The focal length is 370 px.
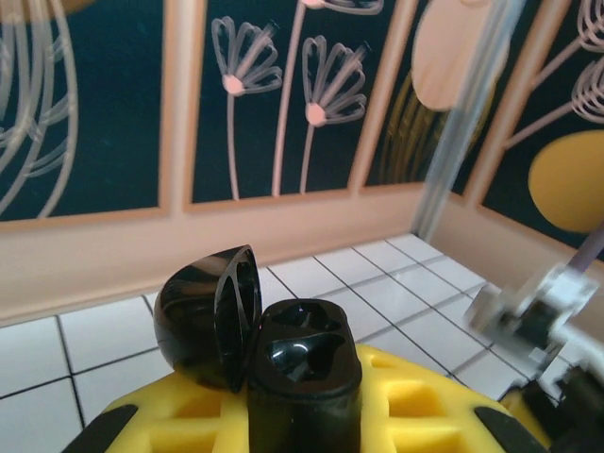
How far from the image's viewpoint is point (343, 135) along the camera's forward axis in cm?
63.5

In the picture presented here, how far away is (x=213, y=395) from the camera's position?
0.234 feet

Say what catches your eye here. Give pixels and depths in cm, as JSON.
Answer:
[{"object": "wooden wall", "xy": [283, 237], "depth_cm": 66.2}, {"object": "black charging case", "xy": [302, 373], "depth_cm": 7.9}]

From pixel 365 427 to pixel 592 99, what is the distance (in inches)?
31.21

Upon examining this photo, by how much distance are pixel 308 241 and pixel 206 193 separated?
0.791ft

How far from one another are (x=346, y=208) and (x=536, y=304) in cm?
55.7

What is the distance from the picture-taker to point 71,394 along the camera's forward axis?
14.20 inches

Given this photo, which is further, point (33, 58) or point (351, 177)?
point (351, 177)

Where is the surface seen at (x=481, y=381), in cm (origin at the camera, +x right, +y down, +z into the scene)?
(23.7, 20.0, 48.4)

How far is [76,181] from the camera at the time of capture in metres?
0.423

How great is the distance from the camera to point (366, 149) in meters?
0.686

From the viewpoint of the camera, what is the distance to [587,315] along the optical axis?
0.663 meters

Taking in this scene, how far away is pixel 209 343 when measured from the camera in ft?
0.220

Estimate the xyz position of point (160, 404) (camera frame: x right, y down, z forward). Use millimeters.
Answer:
(-25, 32, 68)

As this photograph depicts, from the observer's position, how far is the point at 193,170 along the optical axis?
502 mm

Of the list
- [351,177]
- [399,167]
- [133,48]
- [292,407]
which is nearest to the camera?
[292,407]

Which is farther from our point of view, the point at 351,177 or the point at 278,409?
the point at 351,177

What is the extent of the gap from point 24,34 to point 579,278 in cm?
46.4
